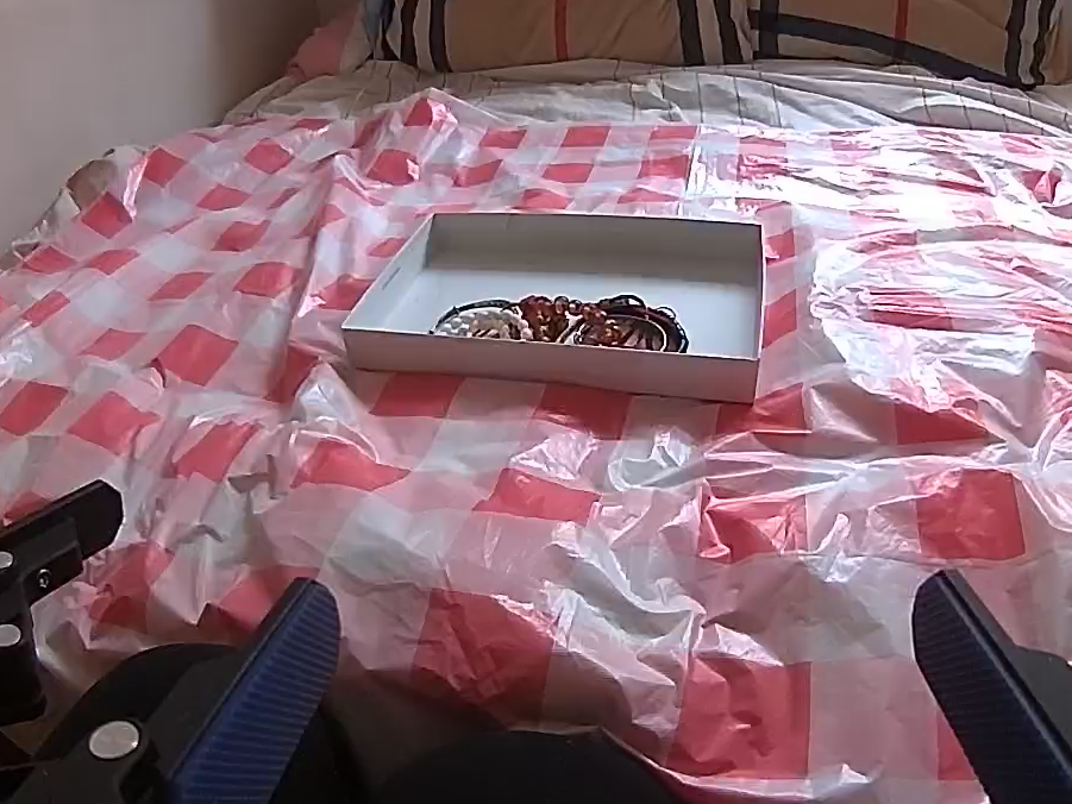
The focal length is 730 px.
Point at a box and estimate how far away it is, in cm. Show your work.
Position in the image: (707, 267)
Edge pixels: (372, 286), (761, 313)
Size in pixels = √((761 − 372)² + (313 − 286)²) = 390 px
True size ≈ 30.3 cm
Depth = focal length × true size ÷ size in pixels = 730 × 30.3 ÷ 390 = 56.7 cm
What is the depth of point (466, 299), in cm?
57.5
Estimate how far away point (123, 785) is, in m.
0.061
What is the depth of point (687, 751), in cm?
26.3
